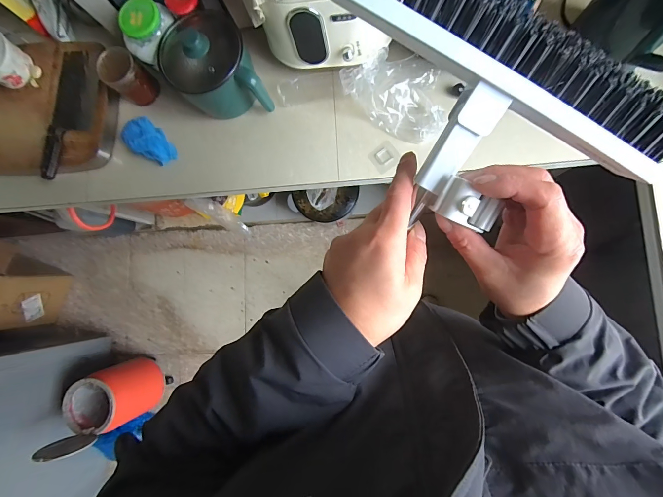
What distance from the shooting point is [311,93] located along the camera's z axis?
2.262 feet

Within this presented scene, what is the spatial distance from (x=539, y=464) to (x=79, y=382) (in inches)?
58.56

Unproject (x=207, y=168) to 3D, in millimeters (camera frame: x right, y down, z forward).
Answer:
(-282, -182, 717)

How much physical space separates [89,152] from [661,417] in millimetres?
994

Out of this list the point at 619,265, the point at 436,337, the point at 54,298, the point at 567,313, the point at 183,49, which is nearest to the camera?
the point at 567,313

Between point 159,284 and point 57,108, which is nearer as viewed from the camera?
point 57,108

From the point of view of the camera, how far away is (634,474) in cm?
17.6

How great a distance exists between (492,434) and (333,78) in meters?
0.693

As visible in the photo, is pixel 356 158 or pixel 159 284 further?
pixel 159 284

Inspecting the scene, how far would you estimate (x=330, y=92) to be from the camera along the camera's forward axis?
2.252 feet

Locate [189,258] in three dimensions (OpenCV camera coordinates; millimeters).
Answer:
(-657, 47, 1465)

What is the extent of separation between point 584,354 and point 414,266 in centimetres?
15.3

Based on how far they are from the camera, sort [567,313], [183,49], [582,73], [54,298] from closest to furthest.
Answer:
[582,73], [567,313], [183,49], [54,298]

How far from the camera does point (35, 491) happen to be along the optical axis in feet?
3.690

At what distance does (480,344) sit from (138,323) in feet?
5.253

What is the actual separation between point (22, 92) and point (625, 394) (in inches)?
46.70

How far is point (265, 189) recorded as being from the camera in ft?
2.335

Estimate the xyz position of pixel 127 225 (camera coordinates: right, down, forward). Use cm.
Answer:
(-94.7, -10.6, 146.3)

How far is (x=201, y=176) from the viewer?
0.718 meters

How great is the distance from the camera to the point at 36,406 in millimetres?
1145

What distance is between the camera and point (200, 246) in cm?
149.6

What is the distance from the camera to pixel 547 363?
257mm

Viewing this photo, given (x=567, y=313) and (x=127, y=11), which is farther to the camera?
(x=127, y=11)
